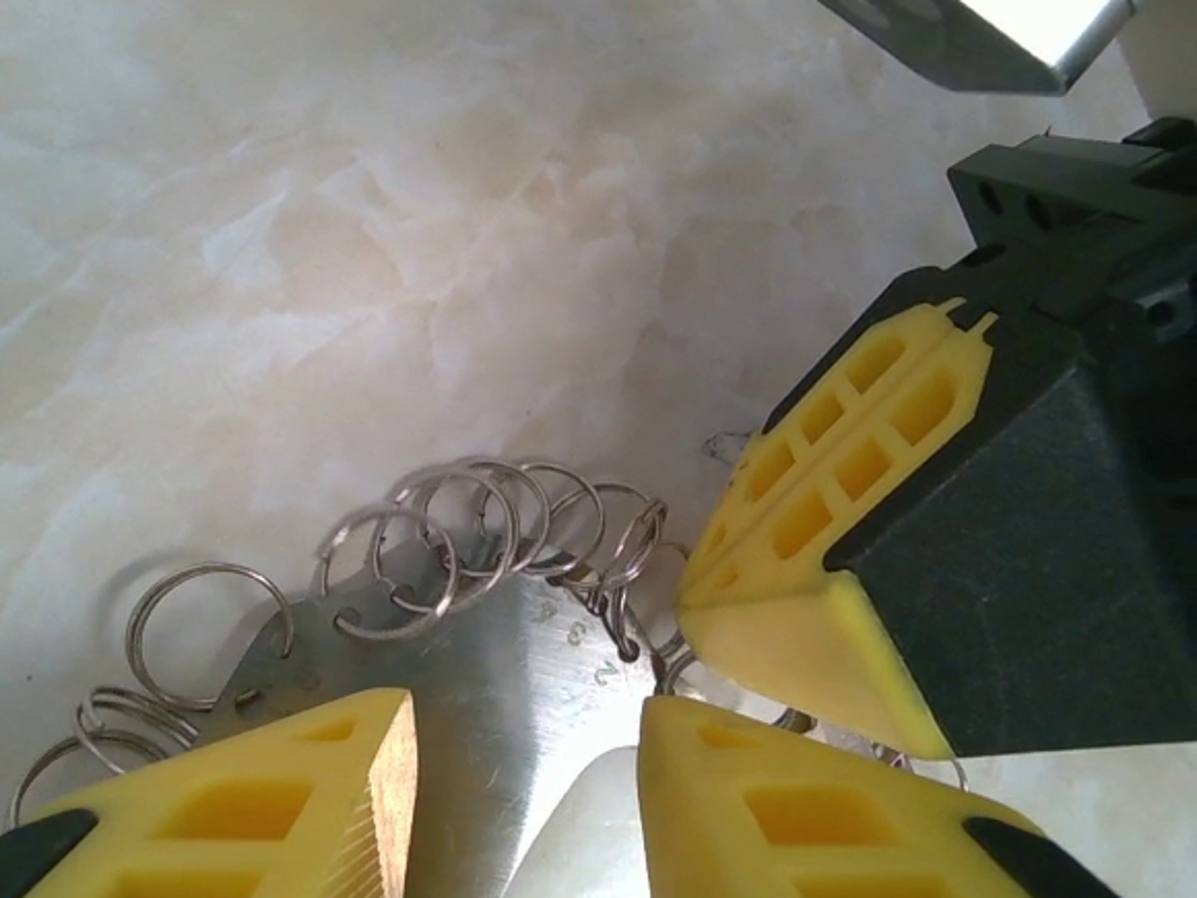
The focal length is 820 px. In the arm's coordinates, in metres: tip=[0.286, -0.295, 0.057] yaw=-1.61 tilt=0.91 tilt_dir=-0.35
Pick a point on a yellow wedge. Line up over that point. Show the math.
Yellow wedge: pixel (702, 585)
Where the gripper would land: (432, 744)
Error right in the picture ≈ 0.035 m
Error up in the picture ≈ 0.023 m
Picture right, in the arm's axes = (cos(yaw), sin(yaw)) = (cos(-1.61), sin(-1.61)) = (-0.039, -0.999)
Picture up, in the arm's axes = (-sin(yaw), cos(yaw)) = (0.999, -0.039)
Move = error right × picture right + error up × picture up = 0.035 × (-0.039, -0.999) + 0.023 × (0.999, -0.039) = (0.022, -0.036) m
Goal = tip + move = (0.286, -0.295) + (0.022, -0.036) = (0.308, -0.331) m
Distance to move = √(0.022² + (-0.036)²) = 0.042 m
Already lined up (within 0.02 m)? 0.042 ≥ 0.02, so no
